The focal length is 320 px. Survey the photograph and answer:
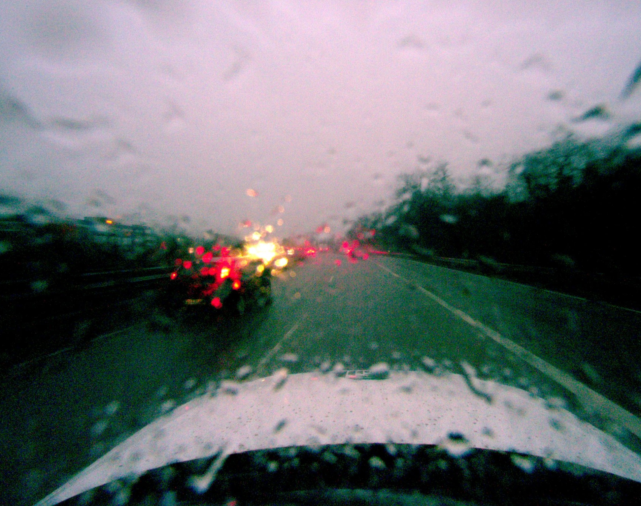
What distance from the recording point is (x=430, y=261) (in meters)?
32.4

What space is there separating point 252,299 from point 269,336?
9.57 ft

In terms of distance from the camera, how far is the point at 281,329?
655 centimetres

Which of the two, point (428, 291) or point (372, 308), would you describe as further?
point (428, 291)

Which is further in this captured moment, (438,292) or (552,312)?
(438,292)

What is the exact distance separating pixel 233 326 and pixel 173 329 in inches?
44.0

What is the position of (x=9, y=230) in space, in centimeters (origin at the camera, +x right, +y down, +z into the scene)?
(-2321, -173, 2731)

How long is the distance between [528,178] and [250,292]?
4828 centimetres

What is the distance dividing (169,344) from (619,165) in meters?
18.3

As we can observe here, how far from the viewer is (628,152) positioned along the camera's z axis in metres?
12.0

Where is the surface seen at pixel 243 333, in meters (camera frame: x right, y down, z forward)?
(-1.45, 1.54, 6.48)

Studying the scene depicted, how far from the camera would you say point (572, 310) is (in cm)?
712

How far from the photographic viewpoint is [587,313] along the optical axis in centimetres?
670

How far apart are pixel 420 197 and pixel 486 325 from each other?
2307 inches

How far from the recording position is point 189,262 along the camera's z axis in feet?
20.6

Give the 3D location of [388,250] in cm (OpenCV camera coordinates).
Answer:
(1320, -46, 5989)

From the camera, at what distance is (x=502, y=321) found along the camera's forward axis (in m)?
6.19

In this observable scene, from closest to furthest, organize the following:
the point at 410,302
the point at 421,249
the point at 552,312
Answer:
1. the point at 552,312
2. the point at 410,302
3. the point at 421,249

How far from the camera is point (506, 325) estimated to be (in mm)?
5879

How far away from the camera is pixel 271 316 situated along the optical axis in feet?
25.8

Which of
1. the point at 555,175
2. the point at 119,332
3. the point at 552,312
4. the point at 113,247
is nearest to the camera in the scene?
the point at 119,332

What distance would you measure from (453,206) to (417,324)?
101 feet

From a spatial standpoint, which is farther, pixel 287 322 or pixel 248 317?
pixel 248 317
